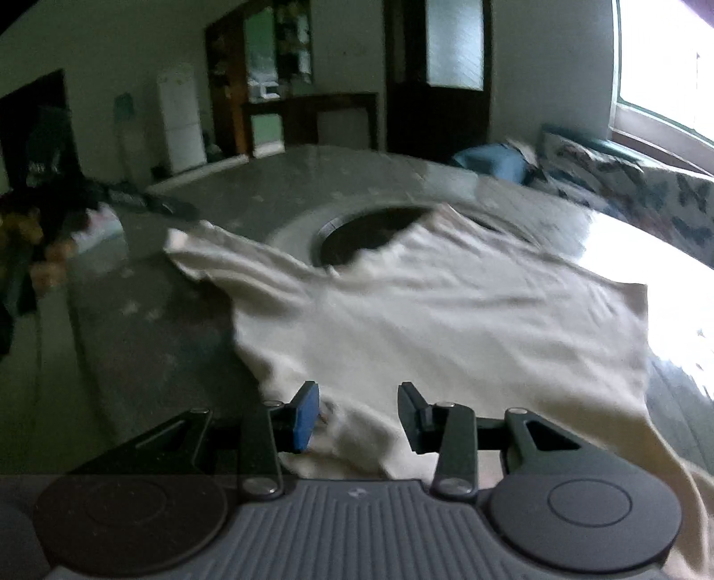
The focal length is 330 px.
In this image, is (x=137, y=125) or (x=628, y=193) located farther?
(x=137, y=125)

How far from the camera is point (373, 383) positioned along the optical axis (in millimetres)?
199

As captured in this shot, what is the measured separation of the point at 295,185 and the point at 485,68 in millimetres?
1962

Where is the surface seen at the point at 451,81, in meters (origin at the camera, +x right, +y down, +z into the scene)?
(0.743, -1.805, 2.120)

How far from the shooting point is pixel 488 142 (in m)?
1.86

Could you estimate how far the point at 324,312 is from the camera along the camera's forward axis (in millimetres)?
253

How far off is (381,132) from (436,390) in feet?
8.71

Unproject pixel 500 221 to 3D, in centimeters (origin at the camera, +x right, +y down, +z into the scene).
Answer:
(19.1, -11.7, 40.7)

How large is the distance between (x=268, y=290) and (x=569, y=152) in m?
1.80

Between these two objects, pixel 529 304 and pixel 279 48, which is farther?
pixel 279 48

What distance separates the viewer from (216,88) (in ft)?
12.40

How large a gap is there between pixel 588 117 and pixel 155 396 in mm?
2192

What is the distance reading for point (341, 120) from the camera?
2.58m

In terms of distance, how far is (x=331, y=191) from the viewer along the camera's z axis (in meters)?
0.51

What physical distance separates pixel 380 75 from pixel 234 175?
7.103 feet

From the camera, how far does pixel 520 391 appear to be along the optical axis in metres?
0.19

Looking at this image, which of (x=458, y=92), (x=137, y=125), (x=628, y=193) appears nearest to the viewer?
(x=628, y=193)

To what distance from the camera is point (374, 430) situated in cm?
16.3

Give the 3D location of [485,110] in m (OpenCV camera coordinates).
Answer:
(0.873, -1.355, 1.864)

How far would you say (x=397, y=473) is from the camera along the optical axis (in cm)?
14.1

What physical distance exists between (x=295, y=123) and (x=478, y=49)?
74.89 inches

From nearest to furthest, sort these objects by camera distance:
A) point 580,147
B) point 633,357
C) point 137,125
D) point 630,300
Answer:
1. point 633,357
2. point 630,300
3. point 580,147
4. point 137,125

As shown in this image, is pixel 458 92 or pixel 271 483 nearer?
pixel 271 483
